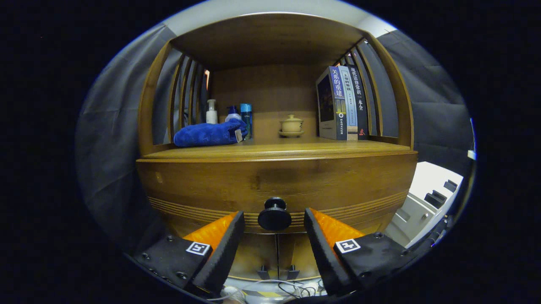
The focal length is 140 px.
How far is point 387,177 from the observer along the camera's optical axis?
0.664 feet

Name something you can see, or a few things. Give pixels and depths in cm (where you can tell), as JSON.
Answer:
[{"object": "small lidded tea bowl", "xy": [291, 125], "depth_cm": 47.3}, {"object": "round black knob", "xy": [274, 216]}, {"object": "countertop", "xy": [274, 150], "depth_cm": 21.3}, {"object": "folded blue towel", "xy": [209, 134], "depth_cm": 31.4}]

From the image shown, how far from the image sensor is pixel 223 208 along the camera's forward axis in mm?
215

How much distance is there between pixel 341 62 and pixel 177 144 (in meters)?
0.708

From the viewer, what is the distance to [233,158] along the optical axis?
0.201 m

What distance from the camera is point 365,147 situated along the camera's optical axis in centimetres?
21.5

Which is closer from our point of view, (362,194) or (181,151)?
(362,194)

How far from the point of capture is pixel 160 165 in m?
0.206

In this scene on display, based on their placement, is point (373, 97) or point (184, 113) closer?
point (373, 97)

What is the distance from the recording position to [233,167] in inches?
7.89

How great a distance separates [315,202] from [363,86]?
416 mm

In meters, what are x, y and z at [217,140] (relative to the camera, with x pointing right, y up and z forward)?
(-0.140, 0.047, 0.318)

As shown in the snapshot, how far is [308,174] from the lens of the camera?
0.201m

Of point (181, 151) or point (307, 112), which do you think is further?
point (307, 112)

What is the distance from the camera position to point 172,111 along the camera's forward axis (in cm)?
29.8

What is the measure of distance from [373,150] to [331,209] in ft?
0.464

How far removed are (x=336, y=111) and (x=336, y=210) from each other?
29.3 centimetres

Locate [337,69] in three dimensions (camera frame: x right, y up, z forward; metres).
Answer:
(0.193, 0.312, 0.310)
